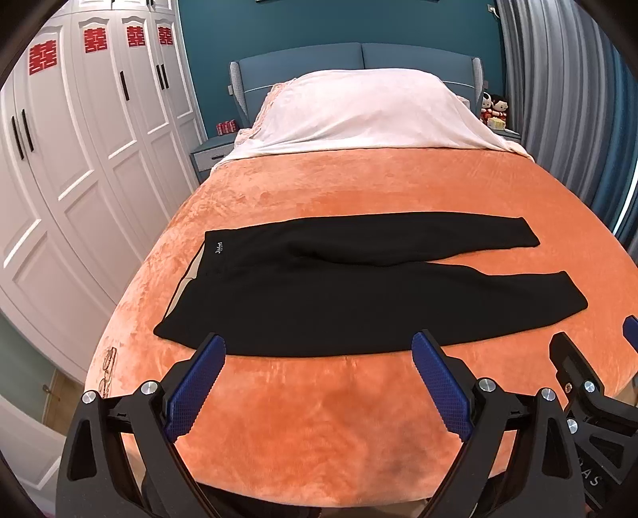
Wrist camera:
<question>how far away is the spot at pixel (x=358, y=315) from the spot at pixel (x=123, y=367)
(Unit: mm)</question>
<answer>Approximately 488 millimetres</answer>
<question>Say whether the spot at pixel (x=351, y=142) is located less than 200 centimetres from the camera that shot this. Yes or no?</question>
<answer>Yes</answer>
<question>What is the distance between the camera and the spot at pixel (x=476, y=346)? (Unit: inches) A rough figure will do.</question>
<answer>Approximately 13 inches</answer>
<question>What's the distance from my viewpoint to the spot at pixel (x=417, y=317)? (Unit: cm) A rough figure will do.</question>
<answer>Approximately 38 centimetres</answer>
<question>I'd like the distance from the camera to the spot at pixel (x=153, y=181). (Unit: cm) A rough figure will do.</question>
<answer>Approximately 122 centimetres</answer>
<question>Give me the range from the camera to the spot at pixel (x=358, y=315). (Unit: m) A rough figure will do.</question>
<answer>Approximately 0.40 metres</answer>
